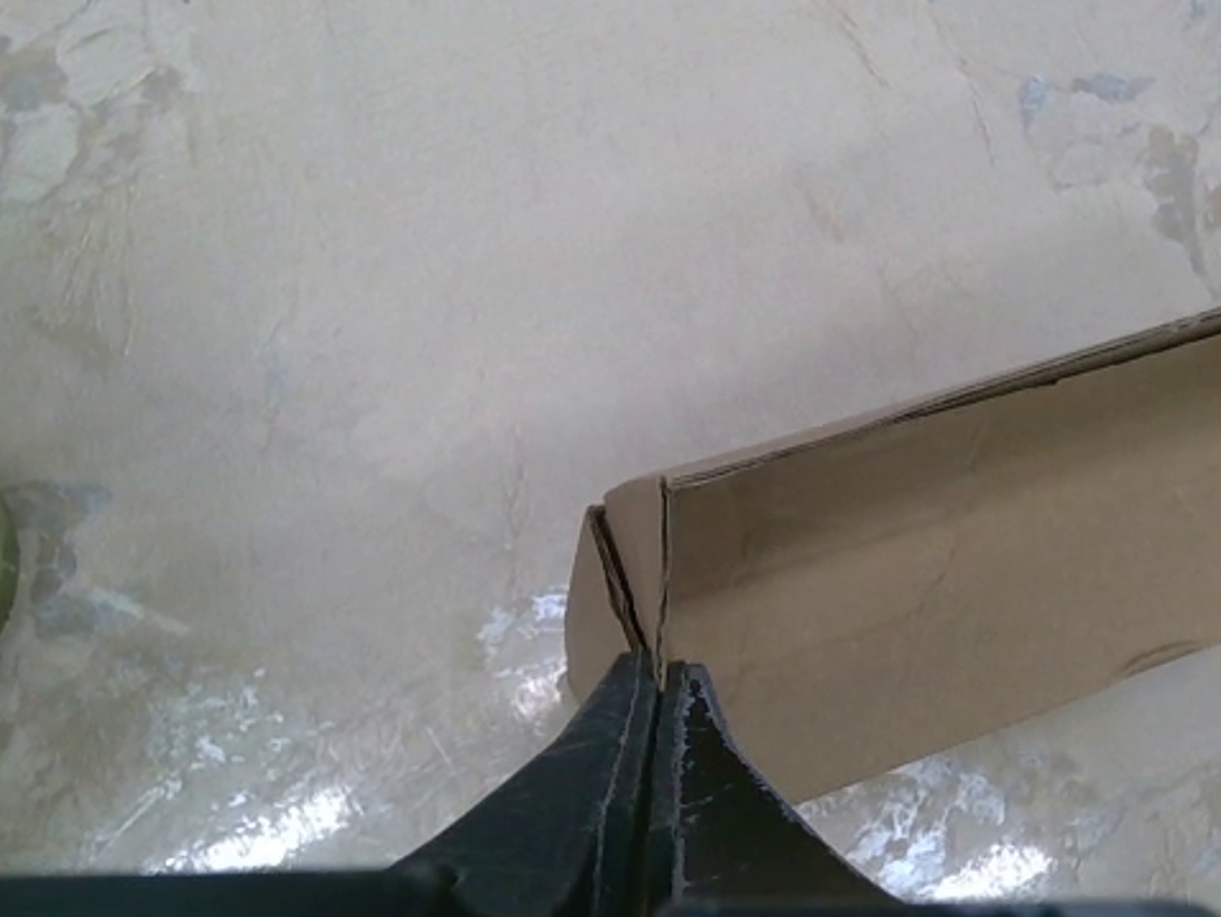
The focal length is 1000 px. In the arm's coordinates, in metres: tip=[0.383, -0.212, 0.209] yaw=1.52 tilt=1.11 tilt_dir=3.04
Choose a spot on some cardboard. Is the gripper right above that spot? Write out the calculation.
Cardboard: at (895, 583)
Spot straight below the gripper: (613, 742)
Gap right in the image ≈ 0.046 m
Gap up in the image ≈ 0.021 m
Image right, in the arm's axes = (cos(yaw), sin(yaw)) = (cos(1.52), sin(1.52)) = (0.051, 0.999)
Image up, in the arm's axes = (-sin(yaw), cos(yaw)) = (-0.999, 0.051)
Move = gap right × image right + gap up × image up = 0.046 × (0.051, 0.999) + 0.021 × (-0.999, 0.051) = (-0.019, 0.047) m
Target = tip + move = (0.383, -0.212) + (-0.019, 0.047) = (0.364, -0.165) m
Distance to move = √((-0.019)² + 0.047²) = 0.051 m
Lined up (within 0.02 m)? 0.051 ≥ 0.02, so no
